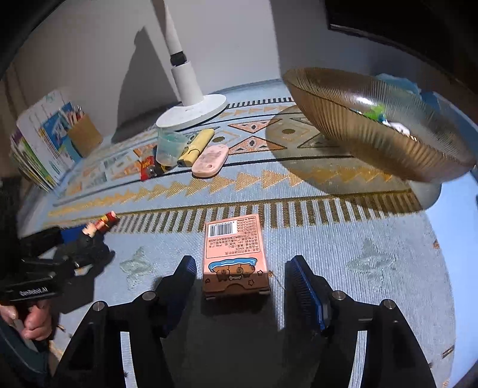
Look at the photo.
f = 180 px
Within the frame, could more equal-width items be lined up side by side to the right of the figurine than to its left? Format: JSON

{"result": "yes"}

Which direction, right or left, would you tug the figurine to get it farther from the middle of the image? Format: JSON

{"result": "left"}

